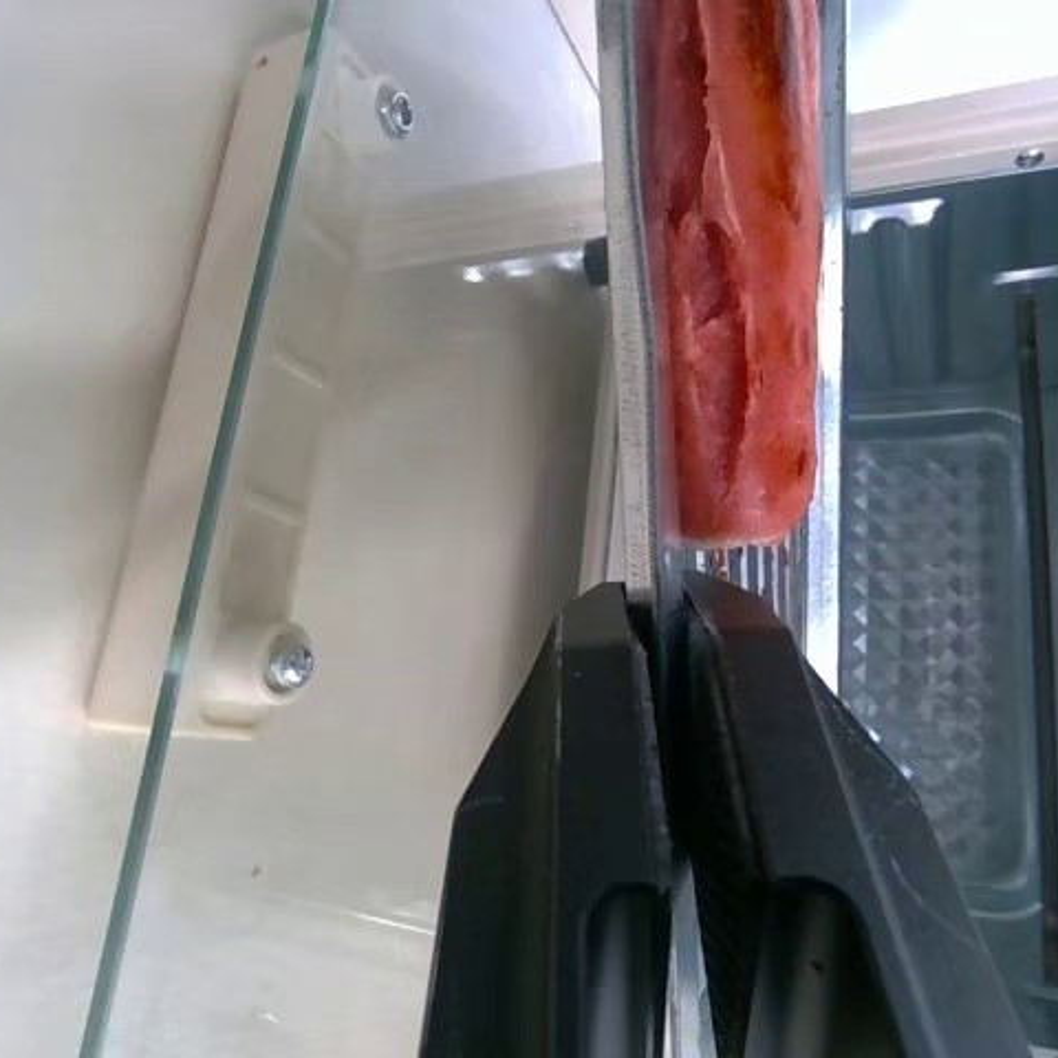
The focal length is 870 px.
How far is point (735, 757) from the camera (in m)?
0.06
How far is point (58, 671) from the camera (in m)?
0.16
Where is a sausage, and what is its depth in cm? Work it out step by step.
Position in the image: (728, 98)
Edge pixels: (651, 273), (818, 273)
Apparent size = 818 - 651 = 167 px
True size: about 1.7 cm
Depth = focal length * true size / apparent size = 870 * 1.7 / 167 = 8.9 cm
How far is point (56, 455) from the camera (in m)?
0.16
